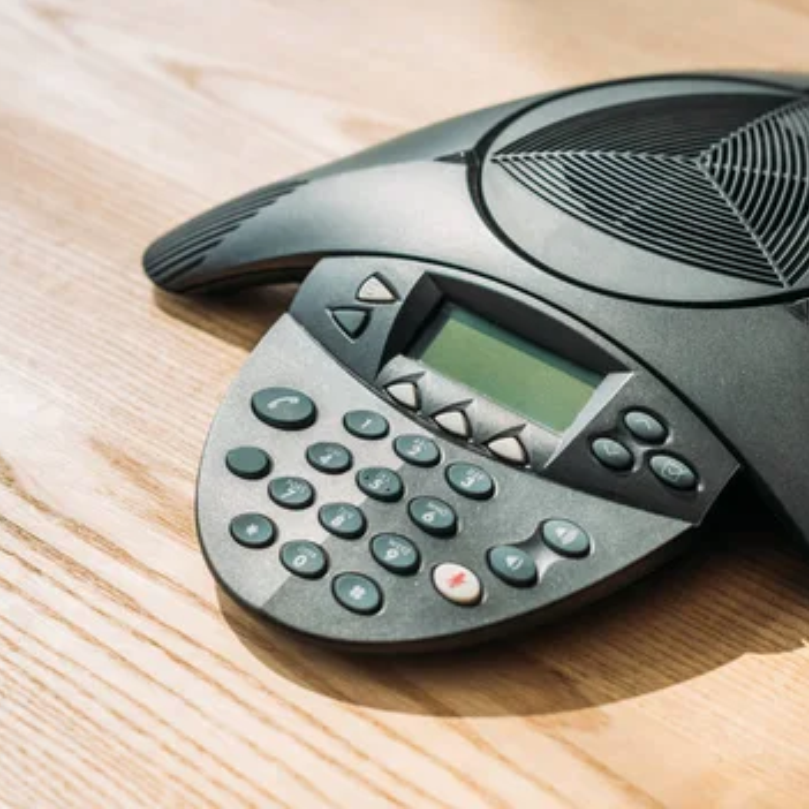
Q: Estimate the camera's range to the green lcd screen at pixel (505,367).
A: 81.2 centimetres
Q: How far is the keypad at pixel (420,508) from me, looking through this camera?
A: 76.7 centimetres
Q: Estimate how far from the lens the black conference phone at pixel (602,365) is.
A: 79.8 centimetres
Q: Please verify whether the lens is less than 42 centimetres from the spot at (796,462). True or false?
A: false
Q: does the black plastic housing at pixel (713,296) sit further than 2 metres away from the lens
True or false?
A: false
